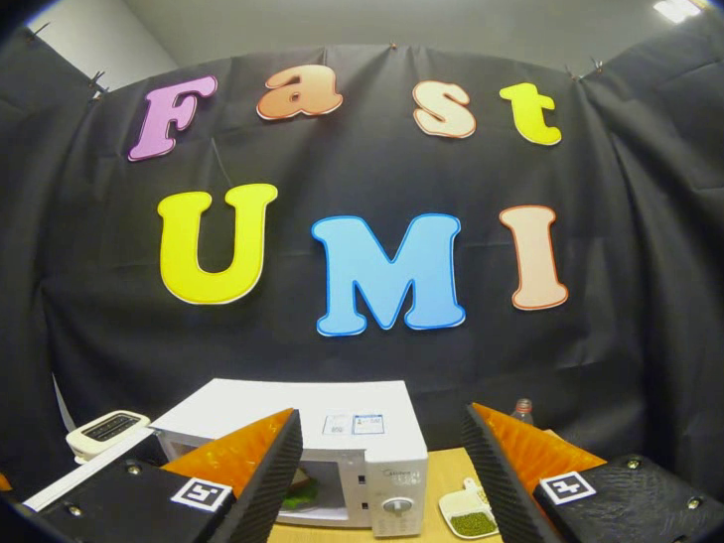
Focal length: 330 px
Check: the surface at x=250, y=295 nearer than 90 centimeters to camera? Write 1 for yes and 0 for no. 1
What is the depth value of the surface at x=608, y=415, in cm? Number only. 63.1
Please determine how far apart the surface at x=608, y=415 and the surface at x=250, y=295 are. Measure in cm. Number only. 105.9
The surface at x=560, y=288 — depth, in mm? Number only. 704
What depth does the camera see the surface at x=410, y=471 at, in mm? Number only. 317
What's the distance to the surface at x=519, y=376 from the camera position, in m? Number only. 0.673
